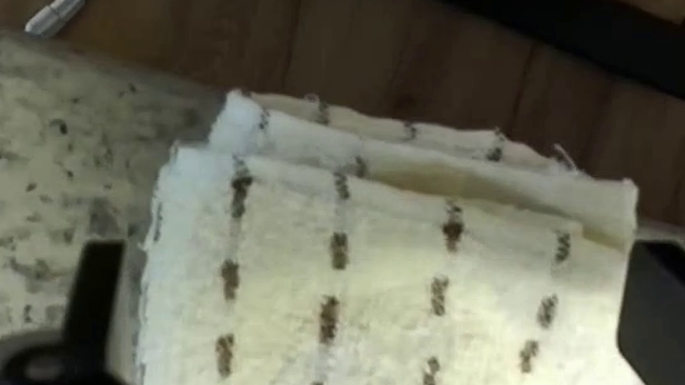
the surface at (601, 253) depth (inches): 7.1
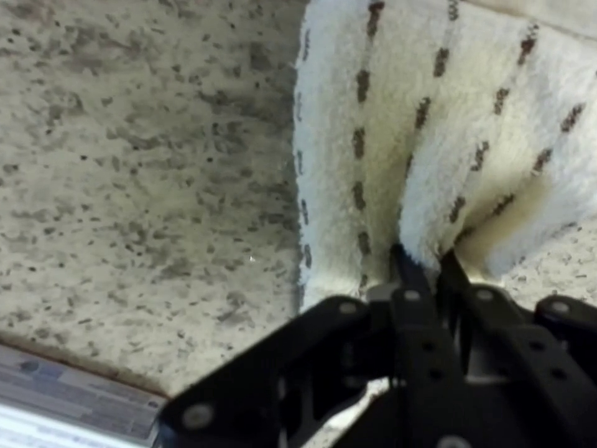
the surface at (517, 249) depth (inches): 5.7
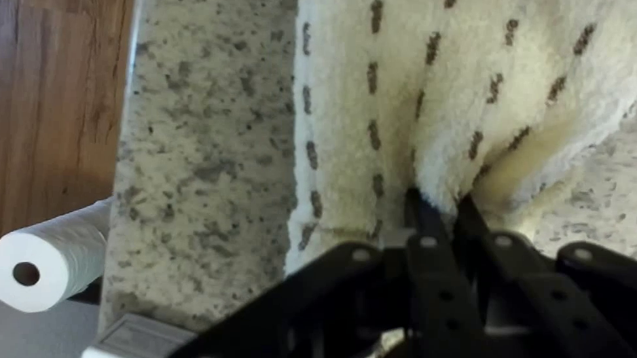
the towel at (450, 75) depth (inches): 5.6
